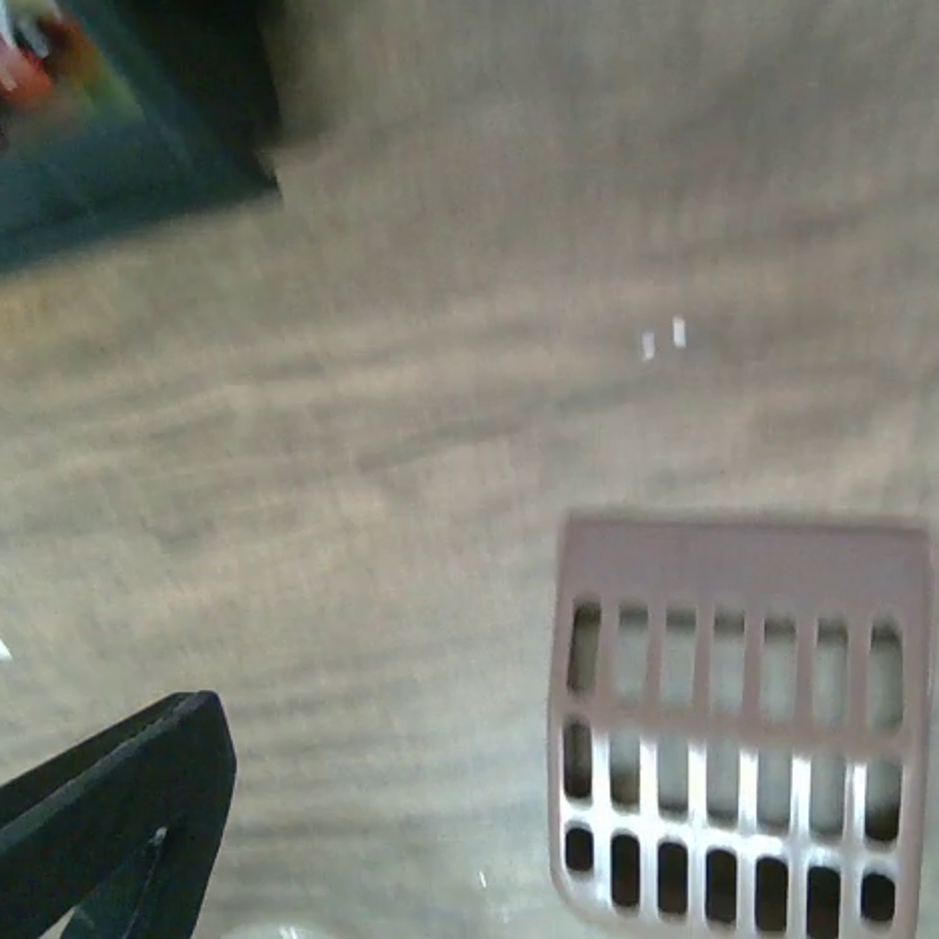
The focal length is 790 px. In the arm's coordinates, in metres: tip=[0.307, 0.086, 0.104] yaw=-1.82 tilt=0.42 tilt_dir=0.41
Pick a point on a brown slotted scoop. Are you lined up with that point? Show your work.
Brown slotted scoop: pixel (739, 663)
Where the gripper would land: (694, 558)
Offset right in the picture ≈ 0.011 m
Offset up in the picture ≈ -0.025 m
Picture right, in the arm's axes = (cos(yaw), sin(yaw)) = (cos(-1.82), sin(-1.82)) = (-0.247, -0.969)
Picture up, in the arm's axes = (-sin(yaw), cos(yaw)) = (0.969, -0.247)
Move = offset right * picture right + offset up * picture up = 0.011 * (-0.247, -0.969) + (-0.025) * (0.969, -0.247) = (-0.027, -0.004) m
New position = tip + move = (0.307, 0.086) + (-0.027, -0.004) = (0.280, 0.082) m
Length of the move = sqrt((-0.027)^2 + (-0.004)^2) = 0.027 m
Lined up (within 0.02 m)? 0.027 >= 0.02, so no
